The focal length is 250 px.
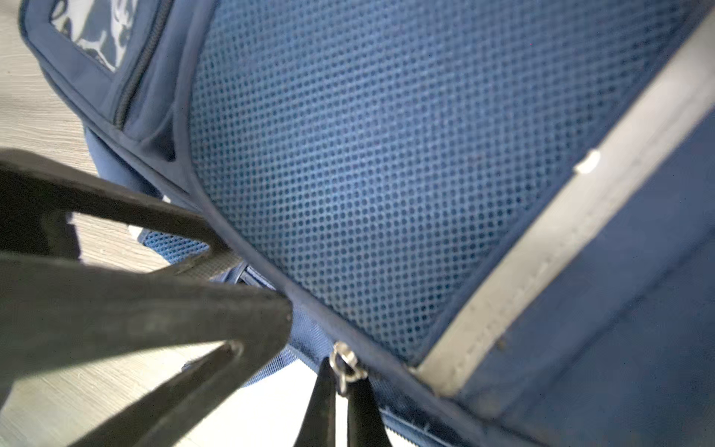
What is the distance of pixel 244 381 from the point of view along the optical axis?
0.210 ft

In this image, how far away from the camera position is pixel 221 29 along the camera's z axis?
0.246 ft

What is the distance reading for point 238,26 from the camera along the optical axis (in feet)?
0.251

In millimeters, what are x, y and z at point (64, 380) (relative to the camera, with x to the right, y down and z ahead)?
(-334, 172, 294)

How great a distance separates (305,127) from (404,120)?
28 millimetres

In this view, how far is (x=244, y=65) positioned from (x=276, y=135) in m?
0.023

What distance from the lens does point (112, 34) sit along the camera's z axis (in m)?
0.109

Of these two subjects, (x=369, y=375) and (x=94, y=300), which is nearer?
(x=94, y=300)

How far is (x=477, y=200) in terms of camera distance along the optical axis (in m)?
0.060

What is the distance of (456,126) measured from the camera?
6.1cm

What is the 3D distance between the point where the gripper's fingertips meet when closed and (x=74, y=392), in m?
0.390

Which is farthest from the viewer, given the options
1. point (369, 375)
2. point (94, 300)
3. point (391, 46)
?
point (369, 375)

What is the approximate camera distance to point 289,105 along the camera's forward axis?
0.243 feet

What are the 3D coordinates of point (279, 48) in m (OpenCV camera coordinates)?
(-0.020, -0.048, 0.073)

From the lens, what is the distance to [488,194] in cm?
6.0

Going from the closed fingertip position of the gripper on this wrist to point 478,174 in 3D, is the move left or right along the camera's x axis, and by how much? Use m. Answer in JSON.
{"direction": "right", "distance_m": 0.031}

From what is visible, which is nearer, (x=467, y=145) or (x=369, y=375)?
(x=467, y=145)

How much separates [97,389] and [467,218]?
40.2cm

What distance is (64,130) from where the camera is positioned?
30.7cm

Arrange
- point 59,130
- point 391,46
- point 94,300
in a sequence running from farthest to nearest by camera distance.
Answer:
point 59,130, point 391,46, point 94,300

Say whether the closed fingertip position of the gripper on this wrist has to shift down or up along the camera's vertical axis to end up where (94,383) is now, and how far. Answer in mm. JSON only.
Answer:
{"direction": "down", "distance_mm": 111}

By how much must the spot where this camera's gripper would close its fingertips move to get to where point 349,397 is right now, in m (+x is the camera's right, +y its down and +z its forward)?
(0.000, -0.004, -0.022)

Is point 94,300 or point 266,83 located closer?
point 94,300

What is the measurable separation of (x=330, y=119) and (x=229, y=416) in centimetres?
23.4

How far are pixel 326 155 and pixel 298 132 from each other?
0.036ft

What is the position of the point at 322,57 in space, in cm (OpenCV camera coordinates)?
(-0.7, -4.4, 7.0)

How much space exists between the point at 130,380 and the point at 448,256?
334mm
